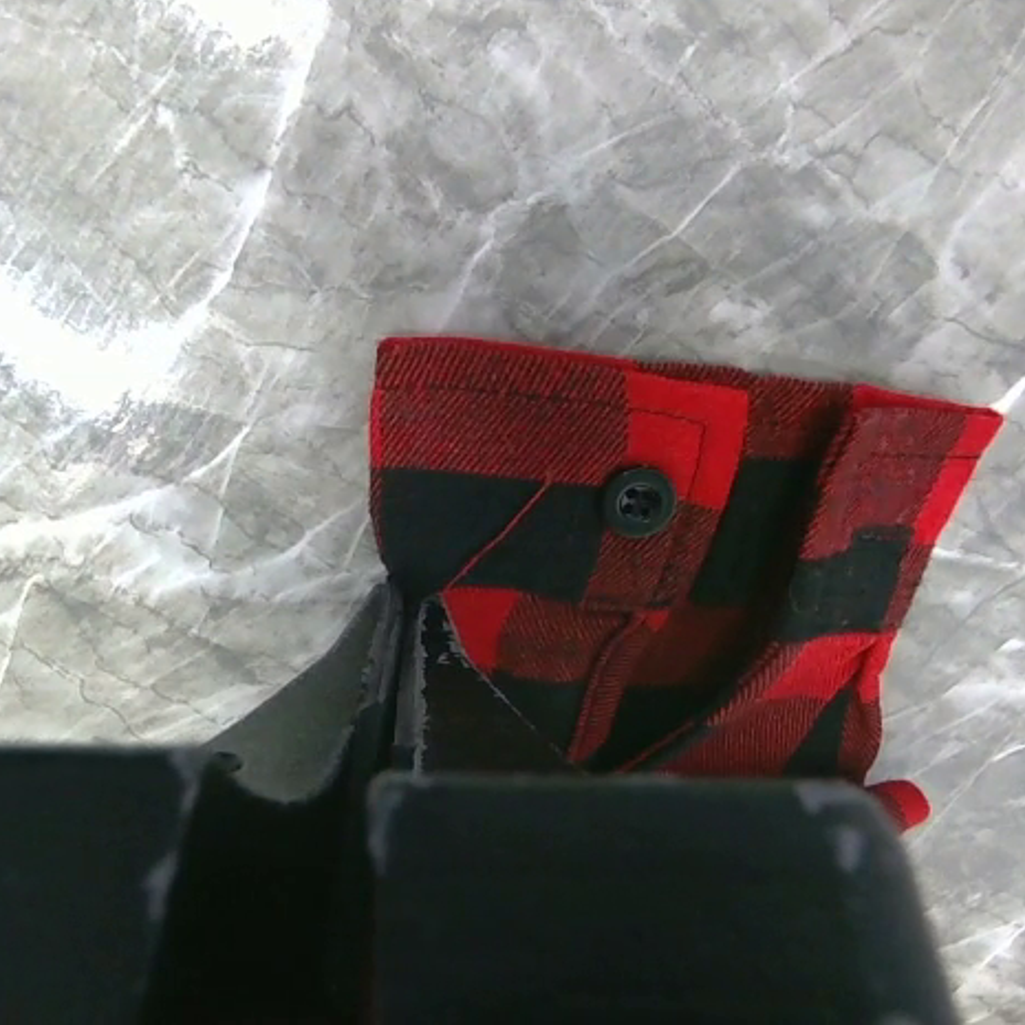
**What is the distance between the camera and the dark button at (x=640, y=501)?
Options: 23 cm | 14 cm | 36 cm**
14 cm

**Quick one: depth of the plaid shirt at (x=715, y=644)?
Options: 16 cm | 11 cm**
16 cm

